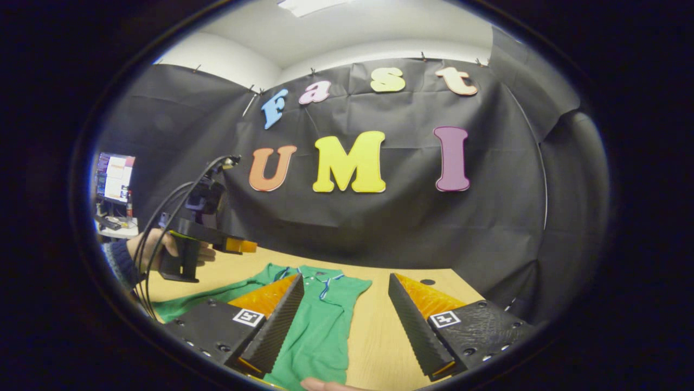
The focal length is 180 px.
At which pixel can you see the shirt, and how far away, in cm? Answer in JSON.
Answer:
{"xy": [320, 326], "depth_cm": 28.4}

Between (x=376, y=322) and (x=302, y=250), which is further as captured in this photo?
(x=302, y=250)

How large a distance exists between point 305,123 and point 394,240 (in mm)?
845

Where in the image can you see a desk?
(129, 232)

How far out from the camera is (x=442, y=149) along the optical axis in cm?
61.4

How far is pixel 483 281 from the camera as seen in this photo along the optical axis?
1.563 ft

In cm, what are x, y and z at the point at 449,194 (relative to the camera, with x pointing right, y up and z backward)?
(40.5, 2.6, -61.8)

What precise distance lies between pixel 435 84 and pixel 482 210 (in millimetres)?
758

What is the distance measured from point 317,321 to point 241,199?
3.038 feet

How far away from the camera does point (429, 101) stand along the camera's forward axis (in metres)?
0.649

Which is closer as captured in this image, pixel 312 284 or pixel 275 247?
pixel 312 284

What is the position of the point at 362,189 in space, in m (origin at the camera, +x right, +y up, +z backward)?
(0.058, 0.051, -0.739)

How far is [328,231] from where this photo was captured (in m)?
0.785

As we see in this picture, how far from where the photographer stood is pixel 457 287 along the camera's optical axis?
0.429 m

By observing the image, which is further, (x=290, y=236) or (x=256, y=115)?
(x=256, y=115)

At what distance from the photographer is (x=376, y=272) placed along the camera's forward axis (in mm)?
620

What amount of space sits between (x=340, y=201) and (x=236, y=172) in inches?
29.18

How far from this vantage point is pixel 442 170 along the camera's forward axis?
24.32 inches

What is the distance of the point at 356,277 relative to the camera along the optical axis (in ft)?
1.905
